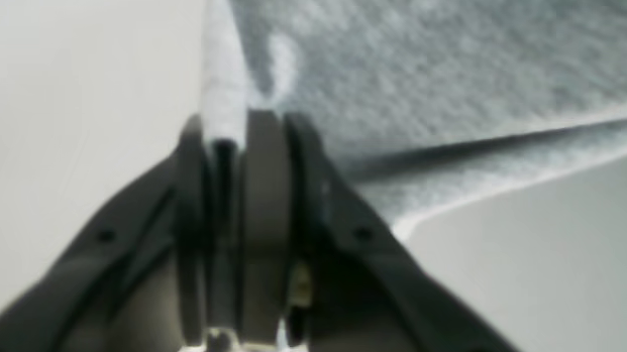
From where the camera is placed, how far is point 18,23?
0.208m

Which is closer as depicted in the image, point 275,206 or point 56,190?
point 275,206

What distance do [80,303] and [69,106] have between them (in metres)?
0.164

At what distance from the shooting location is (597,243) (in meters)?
0.163

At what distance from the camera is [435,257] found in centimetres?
17.4

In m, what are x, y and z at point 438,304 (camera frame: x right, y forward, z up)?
(0.016, 0.073, -0.016)

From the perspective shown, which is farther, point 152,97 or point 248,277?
point 152,97

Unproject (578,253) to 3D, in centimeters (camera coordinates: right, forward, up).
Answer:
(7.4, 16.5, -2.2)

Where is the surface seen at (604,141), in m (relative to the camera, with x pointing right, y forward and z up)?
(0.069, 0.142, 0.008)

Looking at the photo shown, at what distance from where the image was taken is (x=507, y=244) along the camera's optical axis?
169mm

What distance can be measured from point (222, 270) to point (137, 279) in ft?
0.061

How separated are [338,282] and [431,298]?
16 mm

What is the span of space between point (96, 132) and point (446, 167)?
135mm

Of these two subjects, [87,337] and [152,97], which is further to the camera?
[152,97]

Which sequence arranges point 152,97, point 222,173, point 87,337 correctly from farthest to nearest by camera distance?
point 152,97 > point 222,173 > point 87,337

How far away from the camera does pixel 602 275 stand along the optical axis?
0.164 meters

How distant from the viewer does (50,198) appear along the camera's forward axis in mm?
221

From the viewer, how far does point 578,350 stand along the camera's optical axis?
0.558 feet

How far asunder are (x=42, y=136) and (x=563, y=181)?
0.190 meters

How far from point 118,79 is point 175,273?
13.4 centimetres

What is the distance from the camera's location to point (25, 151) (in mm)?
220

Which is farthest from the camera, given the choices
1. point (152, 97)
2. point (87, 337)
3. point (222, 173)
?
point (152, 97)

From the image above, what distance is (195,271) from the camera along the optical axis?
8.9 centimetres
